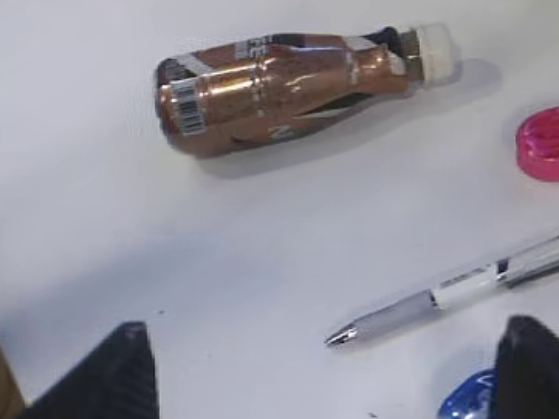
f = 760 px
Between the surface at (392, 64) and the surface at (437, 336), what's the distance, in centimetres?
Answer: It's about 15 centimetres.
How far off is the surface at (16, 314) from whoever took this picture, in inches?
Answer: About 17 inches from the camera.
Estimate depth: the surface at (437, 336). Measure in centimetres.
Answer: The depth is 35 centimetres.
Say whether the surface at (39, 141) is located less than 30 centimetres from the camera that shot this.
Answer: no
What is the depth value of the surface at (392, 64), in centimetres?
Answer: It's 41 centimetres away.
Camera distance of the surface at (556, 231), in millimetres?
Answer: 364 millimetres from the camera.
